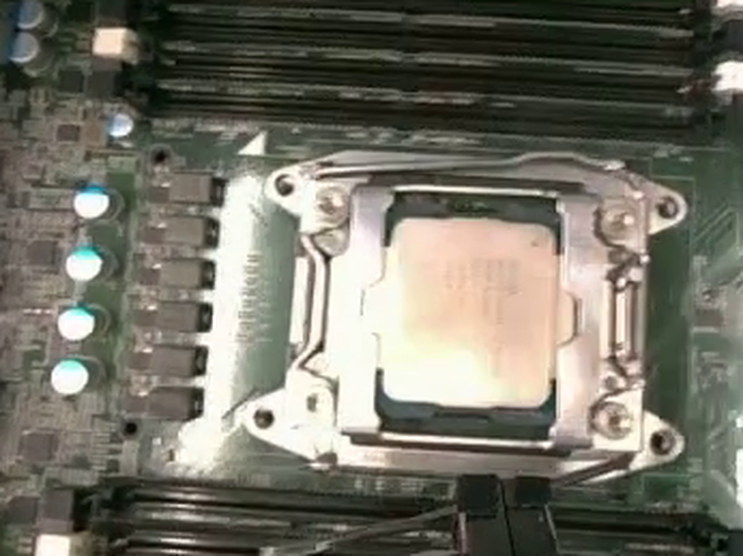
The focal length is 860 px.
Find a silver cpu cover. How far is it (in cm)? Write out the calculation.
Pixel: (469, 305)
Opposite edges: (292, 310), (642, 317)
Span in the image = √((642 − 292)² + (317 − 310)²) = 350 px
Real span ≈ 8.3 cm
Depth = focal length × real span ÷ span in the image = 860 × 8.3 ÷ 350 = 20.4 cm
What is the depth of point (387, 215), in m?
0.204
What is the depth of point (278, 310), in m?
0.206
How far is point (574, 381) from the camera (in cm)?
19.6
